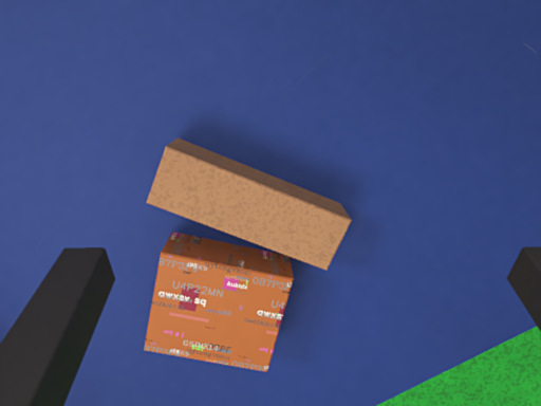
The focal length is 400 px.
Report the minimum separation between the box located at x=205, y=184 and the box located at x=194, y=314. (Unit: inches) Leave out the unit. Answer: 0.5
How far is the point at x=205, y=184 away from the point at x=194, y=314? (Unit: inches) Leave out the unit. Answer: 3.0
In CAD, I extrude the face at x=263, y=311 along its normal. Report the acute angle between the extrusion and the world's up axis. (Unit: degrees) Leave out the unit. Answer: 0
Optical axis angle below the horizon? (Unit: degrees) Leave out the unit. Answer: 73
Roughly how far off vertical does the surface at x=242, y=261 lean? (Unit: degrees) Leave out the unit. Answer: 0
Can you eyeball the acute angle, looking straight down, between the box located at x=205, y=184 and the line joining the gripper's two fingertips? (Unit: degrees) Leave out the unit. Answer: 23
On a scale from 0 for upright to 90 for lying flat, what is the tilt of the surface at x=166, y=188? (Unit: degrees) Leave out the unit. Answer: 90
